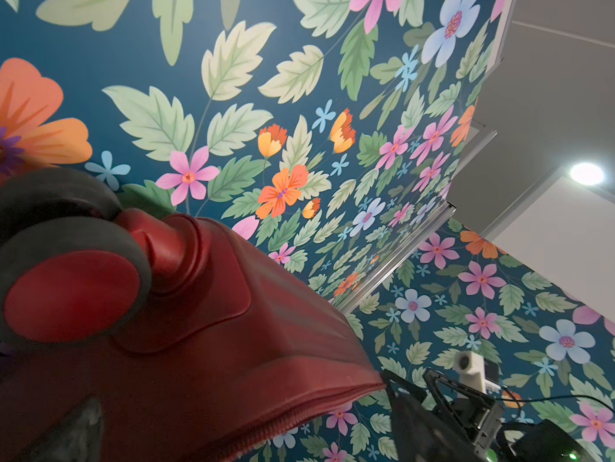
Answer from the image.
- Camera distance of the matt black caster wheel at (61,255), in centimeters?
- 8.8 cm.
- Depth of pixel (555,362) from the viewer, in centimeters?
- 78.1 cm.
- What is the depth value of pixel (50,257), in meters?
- 0.087 m.
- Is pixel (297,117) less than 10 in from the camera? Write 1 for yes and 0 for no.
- 0
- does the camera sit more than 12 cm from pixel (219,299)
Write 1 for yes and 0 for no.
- 1
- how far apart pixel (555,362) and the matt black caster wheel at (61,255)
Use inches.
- 38.7 in.
